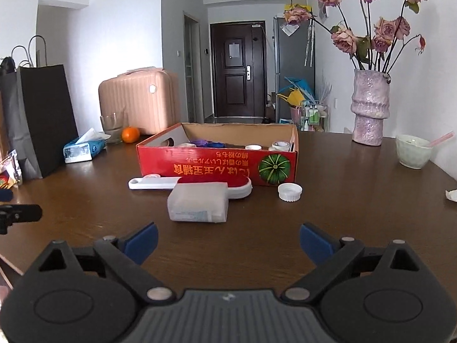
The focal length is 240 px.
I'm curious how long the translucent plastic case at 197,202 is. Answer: 3.5 in.
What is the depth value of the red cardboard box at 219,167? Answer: 17.5 in.
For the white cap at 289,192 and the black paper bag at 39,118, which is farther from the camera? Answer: The black paper bag.
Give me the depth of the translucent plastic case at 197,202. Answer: 12.9 in.
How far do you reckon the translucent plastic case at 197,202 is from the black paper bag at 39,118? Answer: 22.4 in.
